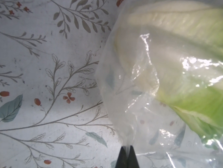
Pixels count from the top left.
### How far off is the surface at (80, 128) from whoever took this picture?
About 0.148 m.

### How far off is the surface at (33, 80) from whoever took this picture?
About 0.137 m.

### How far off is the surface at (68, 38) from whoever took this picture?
About 0.135 m.

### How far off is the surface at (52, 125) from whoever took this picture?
About 0.144 m.

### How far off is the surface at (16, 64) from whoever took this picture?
About 0.134 m.

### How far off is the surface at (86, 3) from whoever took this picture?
About 0.133 m.

